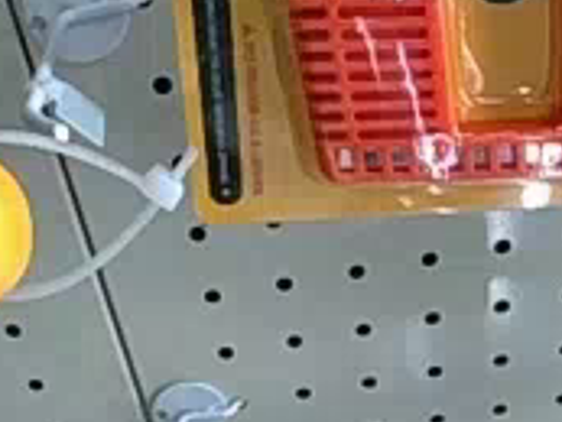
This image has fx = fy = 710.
Question: Please report how much more distance separates the camera from the spot at [105, 287] than from the spot at [498, 89].
Answer: I'd say 0.11 meters.

Question: Please report how much more distance separates the camera from the spot at [342, 313] than from the spot at [482, 30].
Answer: I'd say 0.13 meters.

Question: Please report how much more distance separates the camera from the spot at [24, 387] than from the spot at [349, 124].
Answer: I'd say 0.13 meters.

